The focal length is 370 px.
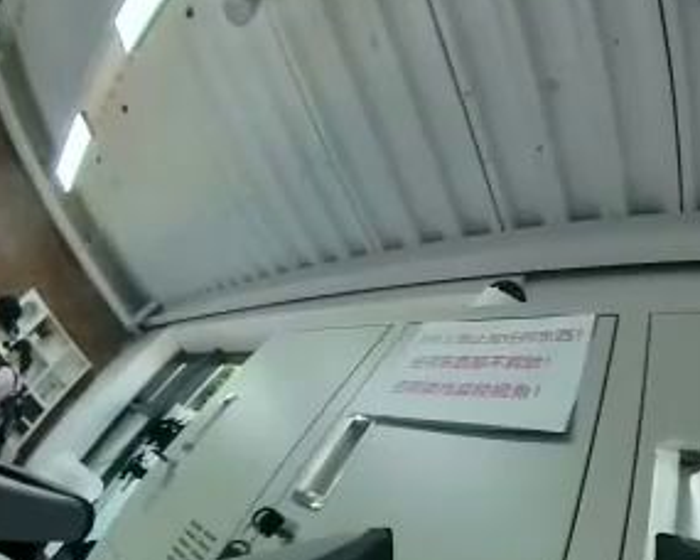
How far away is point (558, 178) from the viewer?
4.078 ft

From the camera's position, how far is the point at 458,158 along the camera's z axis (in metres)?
1.482

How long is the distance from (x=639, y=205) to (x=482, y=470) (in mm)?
1328

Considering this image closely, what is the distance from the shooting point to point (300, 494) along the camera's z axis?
0.320 meters

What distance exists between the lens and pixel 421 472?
267 mm

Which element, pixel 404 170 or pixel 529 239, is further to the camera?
pixel 404 170

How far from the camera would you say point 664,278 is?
922mm

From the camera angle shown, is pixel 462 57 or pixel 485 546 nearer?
pixel 485 546

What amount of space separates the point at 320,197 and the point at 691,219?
1.739 m

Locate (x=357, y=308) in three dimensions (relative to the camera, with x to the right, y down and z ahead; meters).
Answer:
(0.033, 0.136, 1.883)

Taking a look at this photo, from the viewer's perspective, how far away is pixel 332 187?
2002 mm

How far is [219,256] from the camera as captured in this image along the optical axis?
3126 millimetres

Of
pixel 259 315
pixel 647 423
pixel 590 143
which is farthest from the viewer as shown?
pixel 259 315

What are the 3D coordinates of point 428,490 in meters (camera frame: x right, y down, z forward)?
(0.048, 0.155, 0.248)

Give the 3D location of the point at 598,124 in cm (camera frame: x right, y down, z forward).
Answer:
(77.9, -58.1, 106.1)

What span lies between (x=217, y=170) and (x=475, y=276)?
1.841m

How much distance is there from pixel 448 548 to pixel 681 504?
15.2cm

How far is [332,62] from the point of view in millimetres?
1619

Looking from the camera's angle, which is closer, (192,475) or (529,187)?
(192,475)

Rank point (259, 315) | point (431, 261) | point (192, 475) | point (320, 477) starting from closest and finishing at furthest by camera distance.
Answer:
point (320, 477), point (192, 475), point (431, 261), point (259, 315)

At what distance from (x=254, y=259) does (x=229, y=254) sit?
29.0 centimetres

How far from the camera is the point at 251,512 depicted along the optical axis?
338 mm

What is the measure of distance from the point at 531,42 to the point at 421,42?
0.412 m
